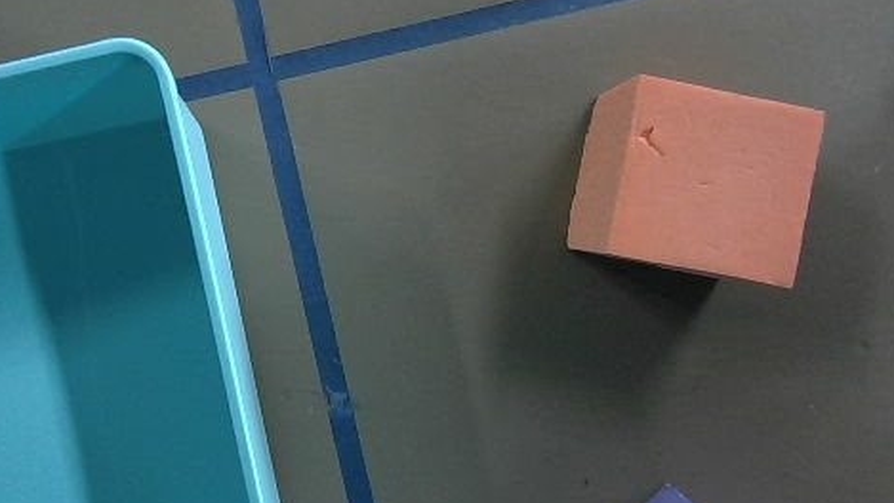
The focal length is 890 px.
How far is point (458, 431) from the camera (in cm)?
35.5
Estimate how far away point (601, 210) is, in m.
0.312
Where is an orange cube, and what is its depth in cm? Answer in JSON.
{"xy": [696, 174], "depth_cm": 29.6}
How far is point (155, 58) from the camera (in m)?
0.249
